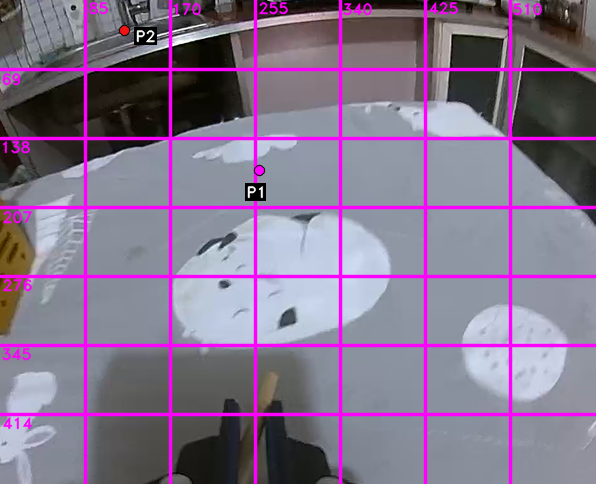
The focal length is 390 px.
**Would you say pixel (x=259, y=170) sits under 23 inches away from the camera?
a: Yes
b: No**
a

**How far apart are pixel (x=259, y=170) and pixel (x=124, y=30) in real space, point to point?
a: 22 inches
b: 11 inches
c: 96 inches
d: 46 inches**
d

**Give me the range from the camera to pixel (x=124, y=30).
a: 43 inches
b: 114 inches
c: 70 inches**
a

